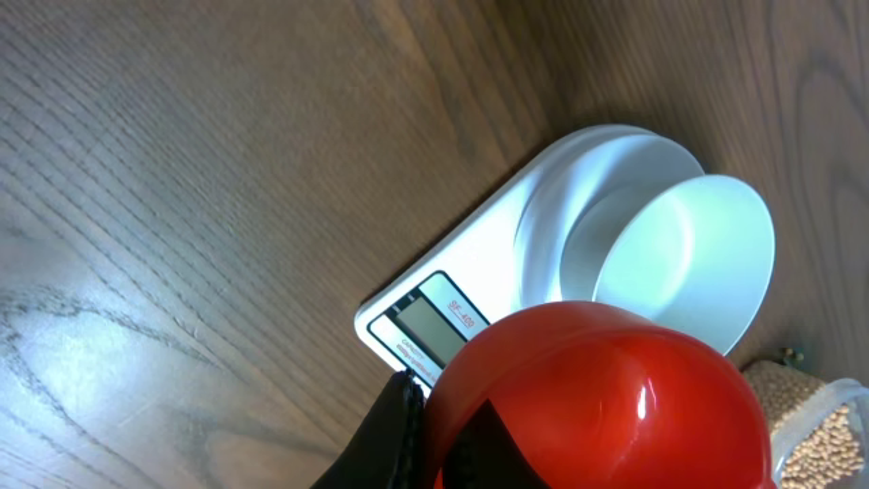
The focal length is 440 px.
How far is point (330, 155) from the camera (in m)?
0.230
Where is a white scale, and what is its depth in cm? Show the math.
Position in the image: (486, 273)
Edges: (389, 364), (657, 136)
Size in pixels = √((657 - 389)² + (364 - 136)²) = 352 px
Real size ≈ 20.3 cm
Distance from the camera = focal length · real size / size in pixels = 440 · 20.3 / 352 = 25.4 cm
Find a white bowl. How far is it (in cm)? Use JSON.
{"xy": [668, 257], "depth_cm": 27.4}
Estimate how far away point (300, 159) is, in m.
0.226
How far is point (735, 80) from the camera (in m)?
0.302
